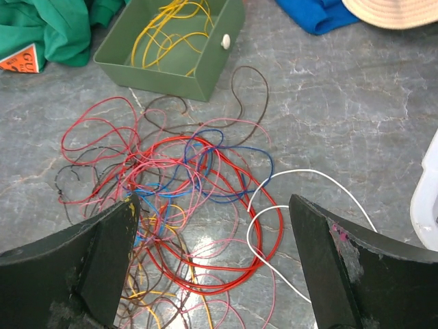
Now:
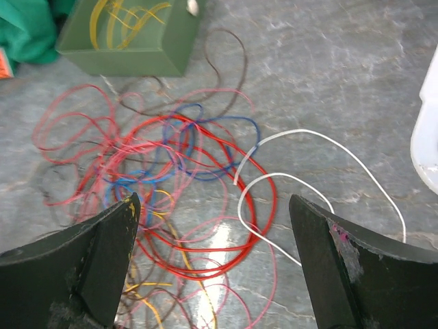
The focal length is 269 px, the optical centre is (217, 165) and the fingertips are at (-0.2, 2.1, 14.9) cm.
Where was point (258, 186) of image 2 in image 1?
[266, 215]
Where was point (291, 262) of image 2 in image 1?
[289, 289]
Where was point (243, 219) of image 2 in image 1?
[250, 243]
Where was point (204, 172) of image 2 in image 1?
[218, 194]
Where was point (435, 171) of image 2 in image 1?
[429, 230]
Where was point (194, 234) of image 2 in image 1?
[202, 251]
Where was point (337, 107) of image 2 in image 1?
[345, 154]
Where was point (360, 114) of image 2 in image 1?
[365, 164]
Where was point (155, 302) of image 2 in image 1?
[156, 310]
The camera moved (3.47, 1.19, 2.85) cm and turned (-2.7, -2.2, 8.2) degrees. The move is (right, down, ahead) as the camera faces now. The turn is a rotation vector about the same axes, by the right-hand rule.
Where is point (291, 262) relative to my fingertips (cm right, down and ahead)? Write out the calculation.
Match in image 1: (289, 289)
Lens distortion: small
Corrected for the turn = (289, 289) rotated by (2.7, 2.2, -8.2) degrees = (315, 263)
Shift in x = 315 - 291 = 24 px
Pixels from centre = 315 - 217 = 98 px
Depth = (focal length × move right - pixels from centre × move ahead) / shift = (269 × 3.47 - 98 × 2.85) / 24 = (933.43 - 279.3) / 24 = 654.13 / 24 = 27.3 cm
Right of the camera ≈ 7.5 cm
Down from the camera ≈ 10.0 cm
From the fingertips = (right, down, depth) - fingertips = (7.5, 10.0, 27.3) - (-0.2, 2.1, 14.9) = (7.7, 7.9, 12.4) cm
Between the fingers? no
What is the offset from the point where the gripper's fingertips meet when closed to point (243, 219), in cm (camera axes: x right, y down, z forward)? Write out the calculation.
Match in image 1: (250, 243)
Lens distortion: small
Corrected for the turn = (250, 243) rotated by (2.7, 2.2, -8.2) degrees = (270, 224)
Shift in x = 270 - 243 = 27 px
Pixels from centre = 270 - 217 = 53 px
Depth = (focal length × move right - pixels from centre × move ahead) / shift = (269 × 3.47 - 53 × 2.85) / 27 = (933.43 - 151.05) / 27 = 782.38 / 27 = 29.0 cm
Right of the camera = (x - centre x) × depth / focal length = (243 - 217) × 29.0 / 269 = 2.8 cm
Down from the camera = (y - centre y) × depth / focal length = (219 - 165) × 29.0 / 269 = 5.8 cm
From the fingertips = (right, down, depth) - fingertips = (2.8, 5.8, 29.0) - (-0.2, 2.1, 14.9) = (3.0, 3.7, 14.1) cm
Between the fingers? no
